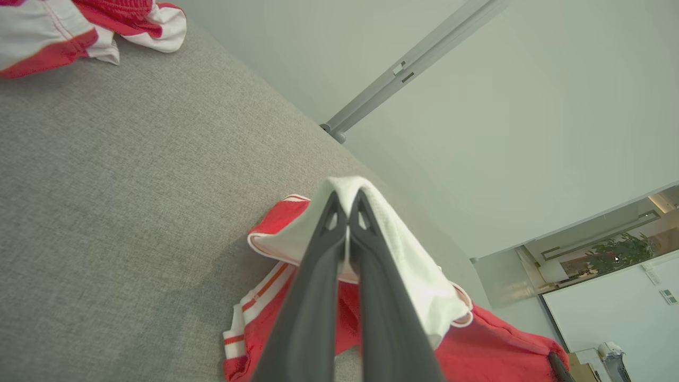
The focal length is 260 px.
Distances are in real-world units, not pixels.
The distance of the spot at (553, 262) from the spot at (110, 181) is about 457.9 centimetres.
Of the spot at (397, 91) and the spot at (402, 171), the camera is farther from the spot at (402, 171).
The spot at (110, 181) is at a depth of 16.5 centimetres.
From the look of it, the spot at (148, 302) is 15.1 centimetres from the camera.
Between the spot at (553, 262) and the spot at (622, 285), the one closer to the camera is the spot at (622, 285).
